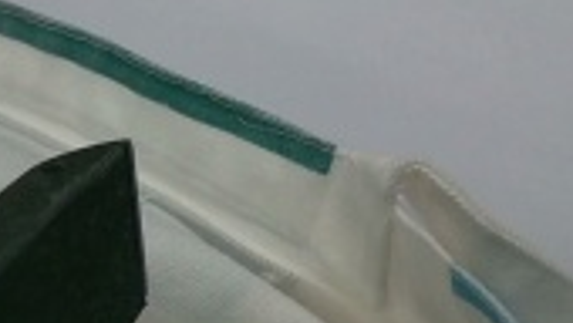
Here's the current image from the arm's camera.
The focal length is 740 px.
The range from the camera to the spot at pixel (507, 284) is 15 centimeters.
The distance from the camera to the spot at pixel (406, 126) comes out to 26 centimeters.
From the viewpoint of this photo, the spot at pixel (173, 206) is 19 centimeters away.
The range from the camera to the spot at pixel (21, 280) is 7 centimeters.
